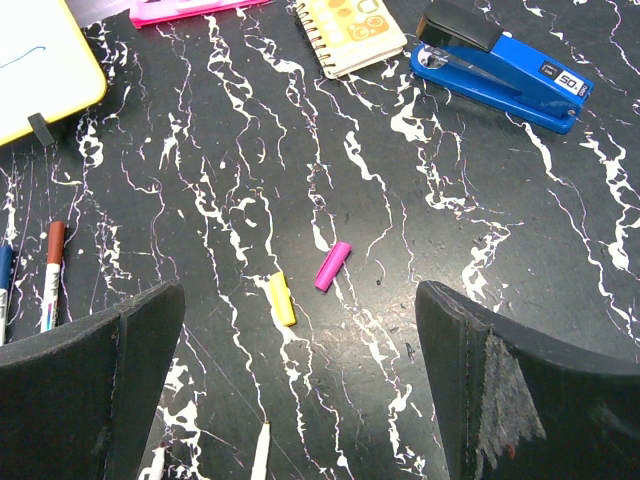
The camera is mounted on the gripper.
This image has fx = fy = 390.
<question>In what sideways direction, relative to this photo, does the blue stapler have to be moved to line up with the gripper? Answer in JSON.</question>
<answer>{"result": "left"}</answer>
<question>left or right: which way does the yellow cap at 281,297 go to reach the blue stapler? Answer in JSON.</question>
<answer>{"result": "right"}</answer>
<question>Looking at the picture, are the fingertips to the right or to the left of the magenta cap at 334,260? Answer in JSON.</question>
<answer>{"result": "left"}</answer>
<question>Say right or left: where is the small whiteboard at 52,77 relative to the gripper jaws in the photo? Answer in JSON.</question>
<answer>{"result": "left"}</answer>
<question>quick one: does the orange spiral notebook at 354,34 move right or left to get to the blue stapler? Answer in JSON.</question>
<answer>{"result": "right"}</answer>
